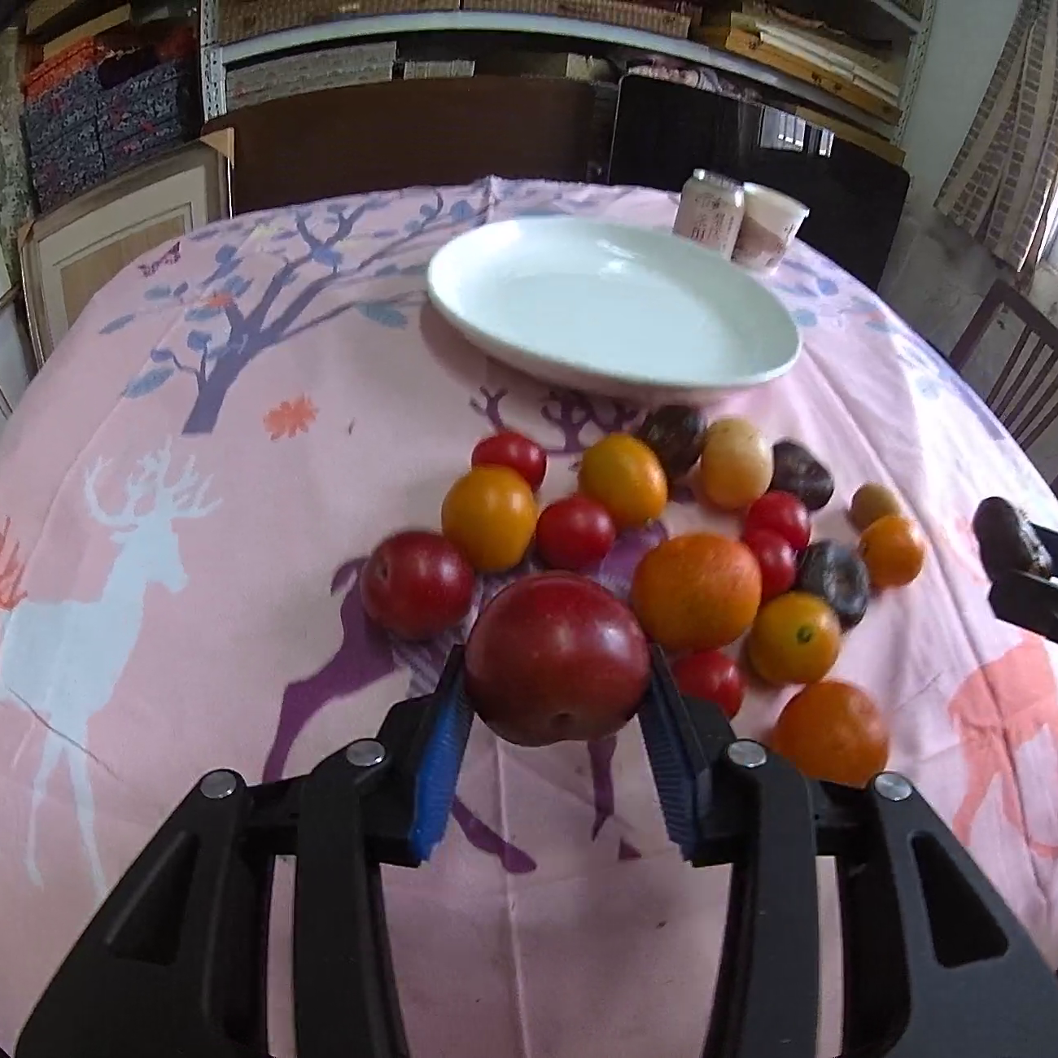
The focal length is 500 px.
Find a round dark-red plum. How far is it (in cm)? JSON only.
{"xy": [558, 657], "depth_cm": 9.5}
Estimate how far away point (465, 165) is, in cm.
88.7
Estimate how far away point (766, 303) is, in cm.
33.0
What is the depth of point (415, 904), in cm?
12.0
